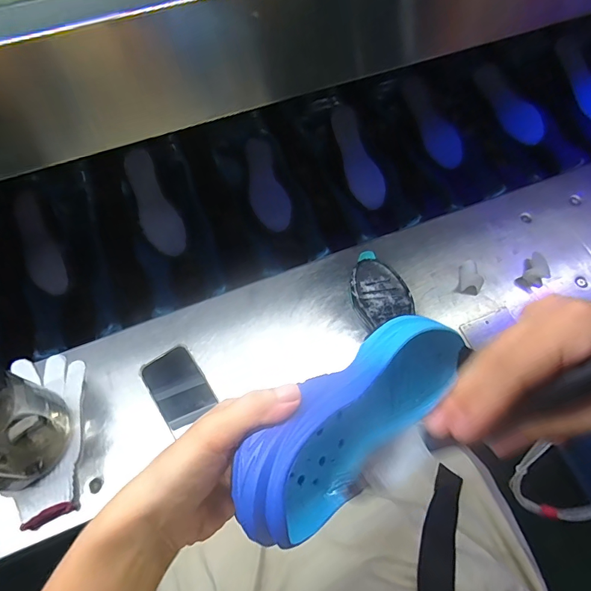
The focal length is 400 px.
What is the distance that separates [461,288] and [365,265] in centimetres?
15.9

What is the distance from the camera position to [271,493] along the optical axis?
19.5cm

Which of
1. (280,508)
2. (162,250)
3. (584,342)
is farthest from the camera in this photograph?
(162,250)

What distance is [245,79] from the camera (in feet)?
2.420

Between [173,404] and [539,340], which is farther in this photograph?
[173,404]

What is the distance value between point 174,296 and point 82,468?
28.3cm

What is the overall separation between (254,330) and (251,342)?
18mm

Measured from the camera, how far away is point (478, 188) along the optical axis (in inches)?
31.41

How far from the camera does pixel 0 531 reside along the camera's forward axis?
48.4 centimetres

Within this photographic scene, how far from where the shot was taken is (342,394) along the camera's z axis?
9.13 inches

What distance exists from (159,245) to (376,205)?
1.350 feet

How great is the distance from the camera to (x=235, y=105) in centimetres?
76.2

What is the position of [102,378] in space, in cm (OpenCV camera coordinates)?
(-27.3, 11.8, 56.5)

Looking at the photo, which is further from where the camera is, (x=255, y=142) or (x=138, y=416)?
(x=255, y=142)

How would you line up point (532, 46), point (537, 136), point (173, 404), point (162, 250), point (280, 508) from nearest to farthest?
1. point (280, 508)
2. point (173, 404)
3. point (162, 250)
4. point (537, 136)
5. point (532, 46)

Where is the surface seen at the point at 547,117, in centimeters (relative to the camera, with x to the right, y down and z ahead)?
(53.1, -37.6, 84.4)

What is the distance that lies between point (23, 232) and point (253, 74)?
1.614 feet

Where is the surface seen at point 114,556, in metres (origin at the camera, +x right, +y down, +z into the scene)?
(-0.093, 0.134, 0.205)

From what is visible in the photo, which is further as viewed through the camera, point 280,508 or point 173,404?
point 173,404

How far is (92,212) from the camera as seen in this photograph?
0.753 metres

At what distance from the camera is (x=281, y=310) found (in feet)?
2.004

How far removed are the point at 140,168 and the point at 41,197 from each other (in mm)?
175

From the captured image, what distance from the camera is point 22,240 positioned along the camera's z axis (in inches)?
26.78
